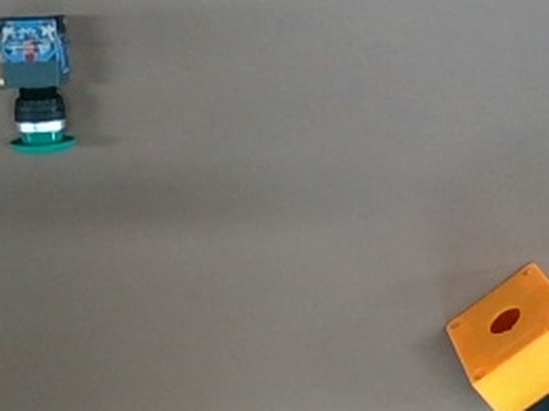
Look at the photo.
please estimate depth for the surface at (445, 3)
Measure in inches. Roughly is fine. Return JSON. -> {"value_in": 18}
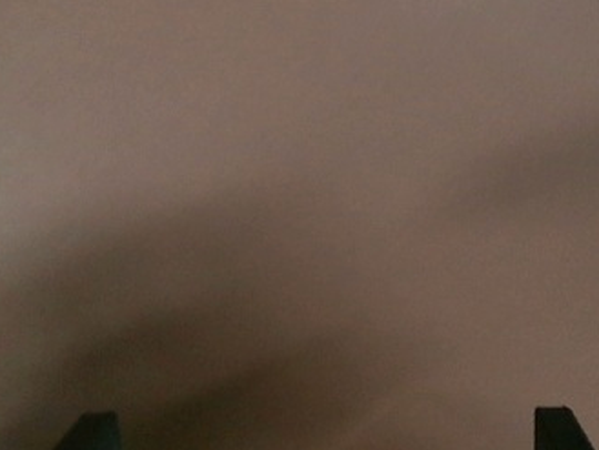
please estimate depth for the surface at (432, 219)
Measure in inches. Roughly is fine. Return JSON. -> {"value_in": 13}
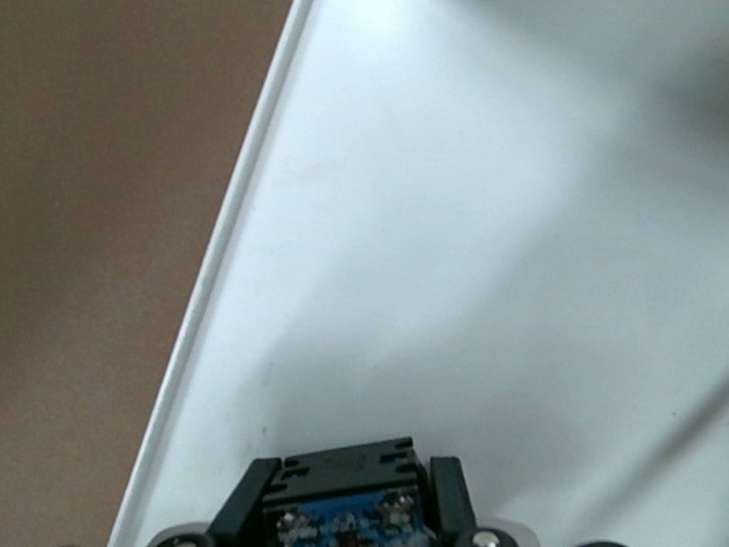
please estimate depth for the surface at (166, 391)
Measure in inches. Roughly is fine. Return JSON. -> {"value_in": 9}
